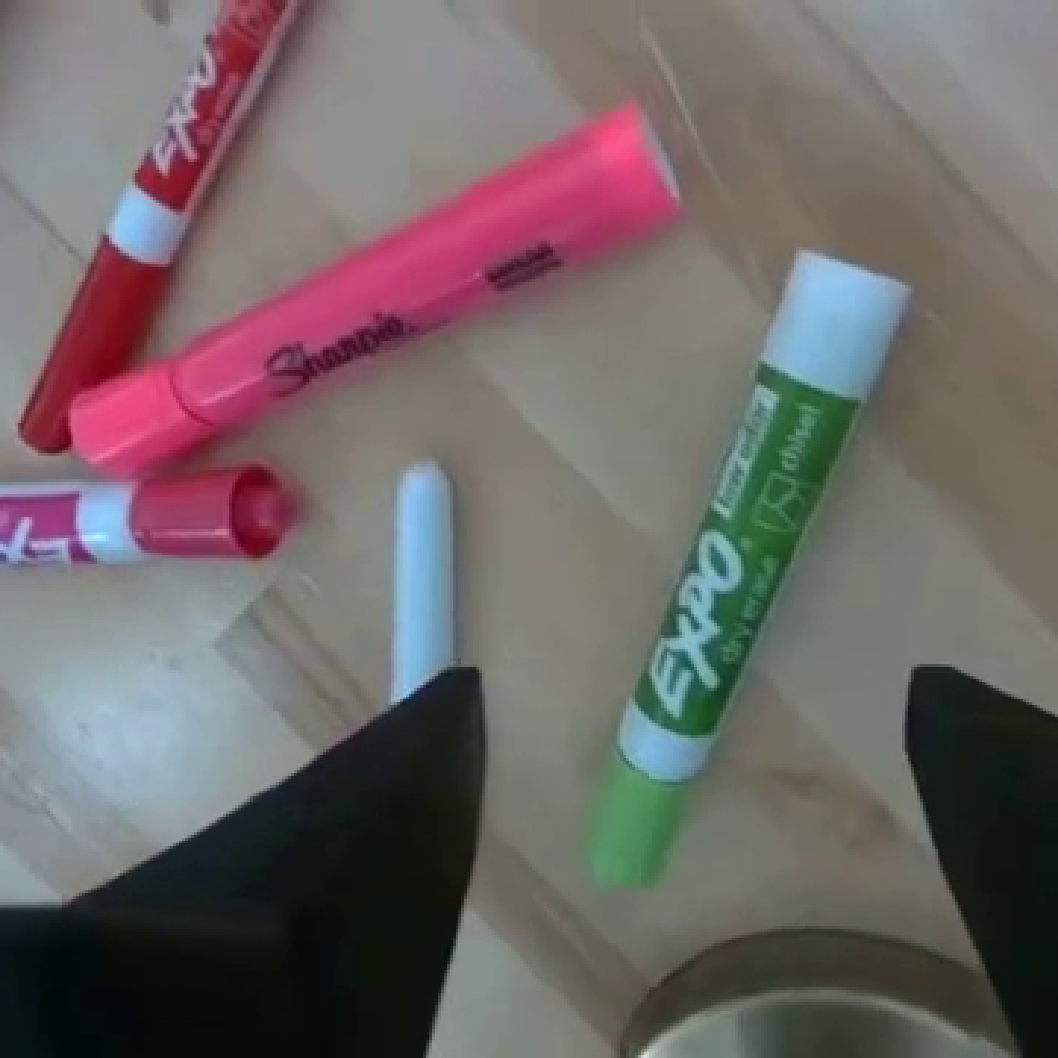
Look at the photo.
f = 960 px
Question: Sweeping a vertical line from the image's left edge toward its right, would it reach the pink marker @ [586, 195] before the white marker @ [421, 504]?
Answer: No.

Question: If the pink marker @ [586, 195] is nudged a bit to the right in the camera view, does the horizontal gap between it and the white marker @ [421, 504] shrink?
Answer: No.

